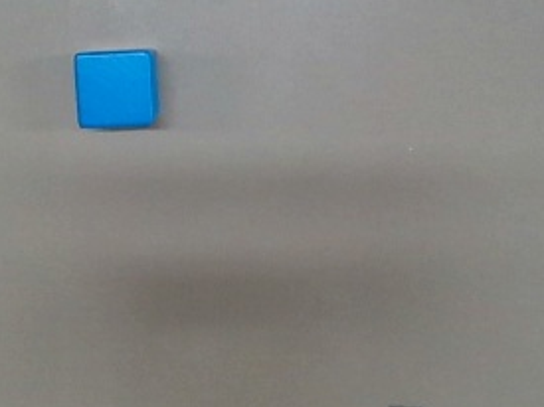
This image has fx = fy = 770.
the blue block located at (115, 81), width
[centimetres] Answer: 5.4
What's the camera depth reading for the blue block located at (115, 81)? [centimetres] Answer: 50.6
